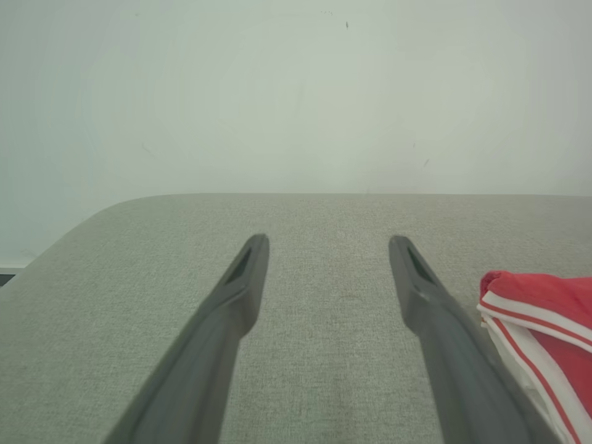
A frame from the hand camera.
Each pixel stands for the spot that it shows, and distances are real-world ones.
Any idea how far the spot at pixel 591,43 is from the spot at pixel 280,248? I'd say 711 mm.
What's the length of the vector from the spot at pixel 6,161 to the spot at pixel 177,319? Straight line: 691 mm.
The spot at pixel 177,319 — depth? It's about 252 mm away.
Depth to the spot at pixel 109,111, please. About 608 mm.
